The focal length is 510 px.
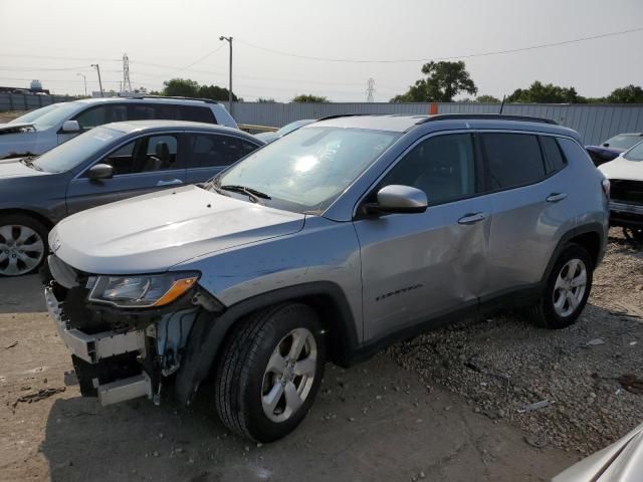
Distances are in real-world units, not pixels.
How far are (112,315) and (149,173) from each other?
381 cm

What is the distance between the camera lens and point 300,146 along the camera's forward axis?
371 cm

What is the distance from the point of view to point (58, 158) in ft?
18.9

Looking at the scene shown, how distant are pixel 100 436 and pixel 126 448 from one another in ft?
0.64

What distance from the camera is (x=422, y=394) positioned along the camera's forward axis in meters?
3.38

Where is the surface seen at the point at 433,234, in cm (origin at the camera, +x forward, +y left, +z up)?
(320, -70, 4)

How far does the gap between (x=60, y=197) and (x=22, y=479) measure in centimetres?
345

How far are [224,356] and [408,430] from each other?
1214 mm

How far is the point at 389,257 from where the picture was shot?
9.77ft

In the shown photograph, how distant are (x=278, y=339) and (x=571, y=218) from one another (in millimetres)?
2846

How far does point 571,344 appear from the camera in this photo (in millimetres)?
4203

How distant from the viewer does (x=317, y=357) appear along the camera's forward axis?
9.36ft

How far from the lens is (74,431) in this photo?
2824mm

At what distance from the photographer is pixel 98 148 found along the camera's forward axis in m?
5.60

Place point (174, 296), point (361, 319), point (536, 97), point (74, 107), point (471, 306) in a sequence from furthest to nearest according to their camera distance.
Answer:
1. point (536, 97)
2. point (74, 107)
3. point (471, 306)
4. point (361, 319)
5. point (174, 296)

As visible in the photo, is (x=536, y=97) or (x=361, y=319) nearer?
(x=361, y=319)

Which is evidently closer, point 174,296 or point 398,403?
point 174,296

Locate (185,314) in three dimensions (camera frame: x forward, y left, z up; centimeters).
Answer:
(246, 65, -35)

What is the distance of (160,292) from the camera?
7.61ft

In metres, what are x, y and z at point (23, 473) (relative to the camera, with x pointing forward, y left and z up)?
(2.49, 1.44, -1.13)

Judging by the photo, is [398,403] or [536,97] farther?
[536,97]

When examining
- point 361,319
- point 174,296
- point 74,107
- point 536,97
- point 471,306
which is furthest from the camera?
point 536,97

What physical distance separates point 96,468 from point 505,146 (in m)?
3.36
